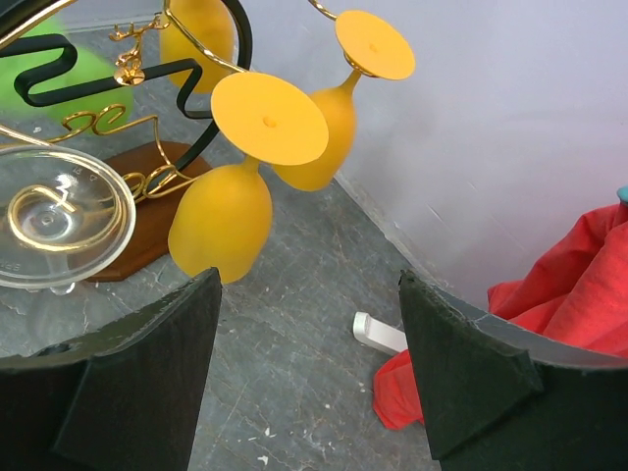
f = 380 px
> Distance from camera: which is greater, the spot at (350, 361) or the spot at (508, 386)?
the spot at (350, 361)
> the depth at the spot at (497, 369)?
approximately 7.2 cm
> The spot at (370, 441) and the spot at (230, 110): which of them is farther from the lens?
the spot at (370, 441)
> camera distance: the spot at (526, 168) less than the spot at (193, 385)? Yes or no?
no
